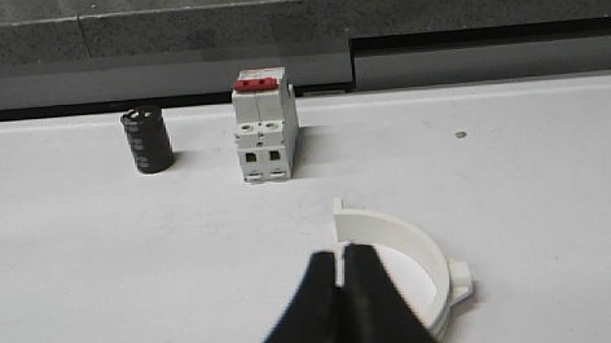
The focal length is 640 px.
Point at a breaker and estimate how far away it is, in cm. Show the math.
Location: (262, 92)
Edge pixels: (262, 69), (270, 180)
Apparent span = √((270 - 262)² + (180 - 69)²) = 111 px
True span ≈ 8.3 cm
Distance from the camera = focal length · true span / apparent span = 640 · 8.3 / 111 = 47.9 cm
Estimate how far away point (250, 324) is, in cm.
35.1
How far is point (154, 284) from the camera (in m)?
0.39
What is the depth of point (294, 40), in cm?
55.3
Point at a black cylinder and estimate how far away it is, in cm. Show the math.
Location: (144, 126)
Edge pixels: (138, 108), (159, 171)
Apparent span = √((159 - 138)² + (171 - 108)²) = 66 px
True span ≈ 5.1 cm
Distance from the camera = focal length · true span / apparent span = 640 · 5.1 / 66 = 49.5 cm
